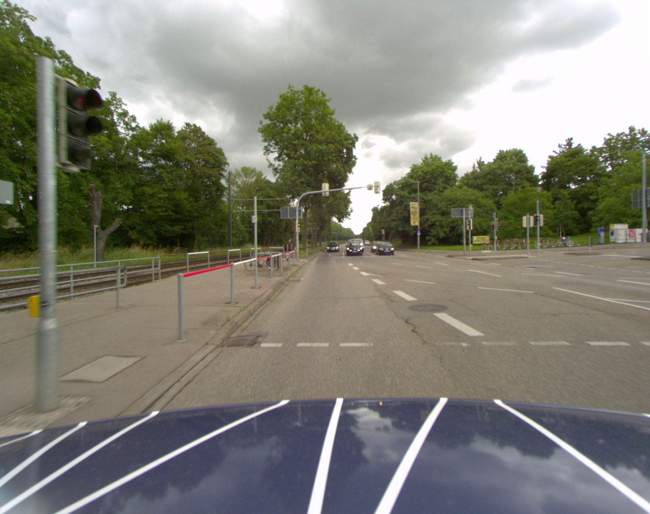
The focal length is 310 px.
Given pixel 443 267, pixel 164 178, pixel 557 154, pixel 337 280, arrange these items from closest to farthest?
pixel 337 280
pixel 443 267
pixel 164 178
pixel 557 154

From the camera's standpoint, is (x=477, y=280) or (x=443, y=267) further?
(x=443, y=267)

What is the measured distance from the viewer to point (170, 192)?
3055 cm

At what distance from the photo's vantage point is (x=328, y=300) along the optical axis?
879 centimetres

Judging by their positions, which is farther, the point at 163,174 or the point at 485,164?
the point at 485,164

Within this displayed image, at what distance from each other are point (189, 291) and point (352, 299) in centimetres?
535

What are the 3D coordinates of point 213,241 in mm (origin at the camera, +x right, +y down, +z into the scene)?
(-15039, -2134, 42556)

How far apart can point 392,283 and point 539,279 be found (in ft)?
17.0

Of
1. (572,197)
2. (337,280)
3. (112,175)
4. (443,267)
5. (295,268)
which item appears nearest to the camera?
(337,280)

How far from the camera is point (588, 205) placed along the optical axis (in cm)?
4448

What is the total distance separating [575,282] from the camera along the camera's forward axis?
31.7ft

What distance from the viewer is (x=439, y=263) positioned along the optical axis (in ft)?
58.5

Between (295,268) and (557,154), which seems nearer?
(295,268)

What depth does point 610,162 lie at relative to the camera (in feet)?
150

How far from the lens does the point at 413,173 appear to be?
53461 millimetres

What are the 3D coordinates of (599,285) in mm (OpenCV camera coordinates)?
(8304, 873, 8927)

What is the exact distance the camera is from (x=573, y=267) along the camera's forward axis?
13.9 m

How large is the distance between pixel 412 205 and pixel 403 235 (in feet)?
69.4

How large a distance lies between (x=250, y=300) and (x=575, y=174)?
56869mm

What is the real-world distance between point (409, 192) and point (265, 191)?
1078 inches

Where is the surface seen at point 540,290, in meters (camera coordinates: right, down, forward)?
(6.08, 0.93, 8.40)

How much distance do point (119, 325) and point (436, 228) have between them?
4588cm

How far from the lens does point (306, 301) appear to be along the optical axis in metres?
9.04
